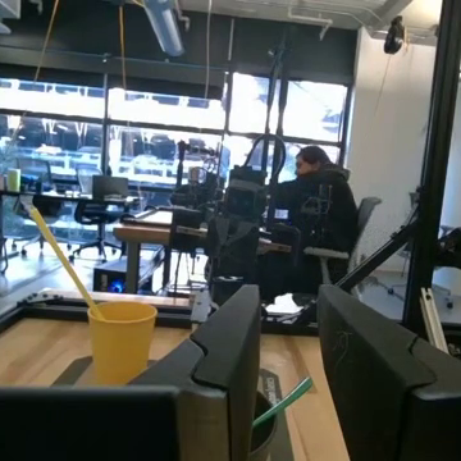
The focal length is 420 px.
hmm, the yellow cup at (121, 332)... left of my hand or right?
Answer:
left
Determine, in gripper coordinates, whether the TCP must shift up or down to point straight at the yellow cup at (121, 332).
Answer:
down
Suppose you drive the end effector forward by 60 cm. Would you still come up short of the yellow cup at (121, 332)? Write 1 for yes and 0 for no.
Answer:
0
